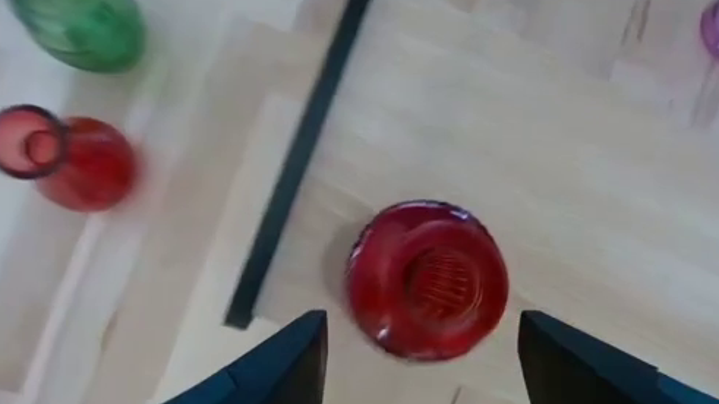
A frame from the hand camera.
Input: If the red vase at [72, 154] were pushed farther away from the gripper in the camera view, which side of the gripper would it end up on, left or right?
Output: left
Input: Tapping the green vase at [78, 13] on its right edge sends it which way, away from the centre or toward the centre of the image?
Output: away from the centre
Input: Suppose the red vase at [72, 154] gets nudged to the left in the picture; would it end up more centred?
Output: no
